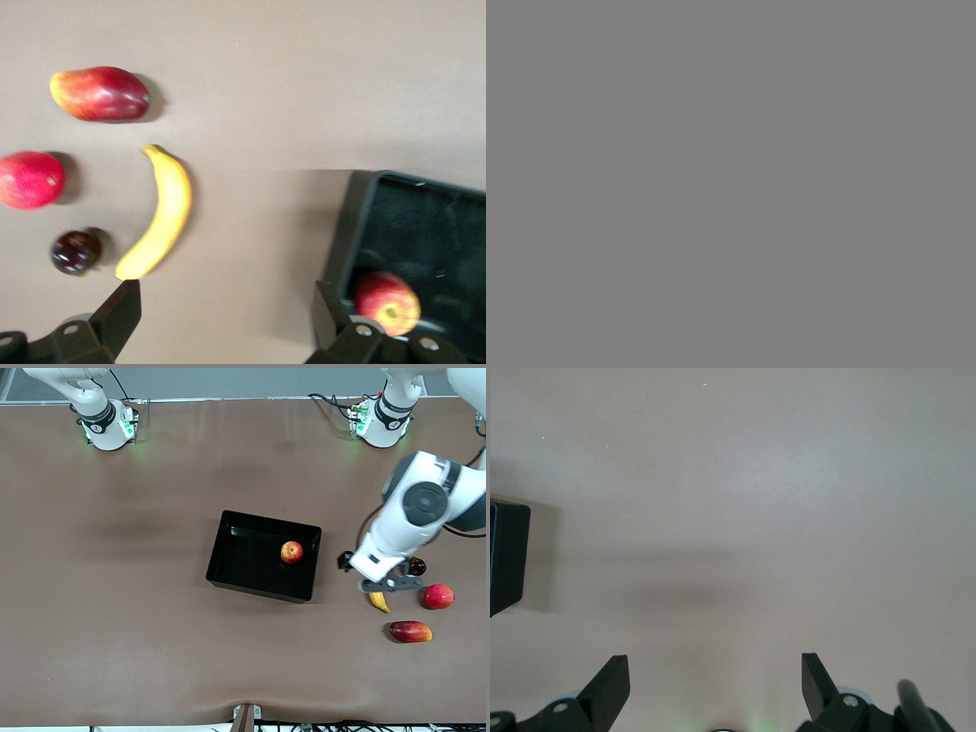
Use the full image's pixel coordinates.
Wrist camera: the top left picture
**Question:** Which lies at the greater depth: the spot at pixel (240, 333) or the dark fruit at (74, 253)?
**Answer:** spot at pixel (240, 333)

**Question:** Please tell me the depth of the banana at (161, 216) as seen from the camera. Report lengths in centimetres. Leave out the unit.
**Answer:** 37.1

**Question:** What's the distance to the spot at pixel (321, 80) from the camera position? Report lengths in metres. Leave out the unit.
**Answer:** 0.367

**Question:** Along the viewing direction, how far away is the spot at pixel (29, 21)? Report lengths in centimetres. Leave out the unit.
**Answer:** 38.1

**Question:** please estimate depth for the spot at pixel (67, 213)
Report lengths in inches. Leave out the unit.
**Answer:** 16.6

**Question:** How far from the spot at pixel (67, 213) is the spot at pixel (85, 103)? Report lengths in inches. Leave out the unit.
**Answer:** 6.9

